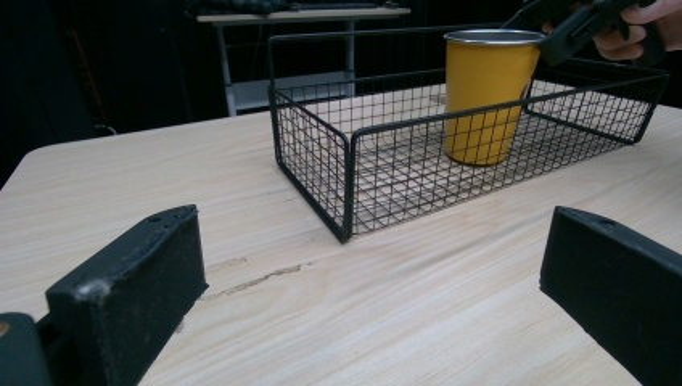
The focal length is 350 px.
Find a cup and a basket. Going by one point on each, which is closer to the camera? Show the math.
Cup: pixel (493, 55), depth ≈ 28.4 cm
Basket: pixel (367, 166), depth ≈ 34.7 cm
Comparison: 28.4 < 34.7
Closer to the camera: cup
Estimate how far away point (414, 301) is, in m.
0.197
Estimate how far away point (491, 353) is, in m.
0.168
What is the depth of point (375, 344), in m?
0.173
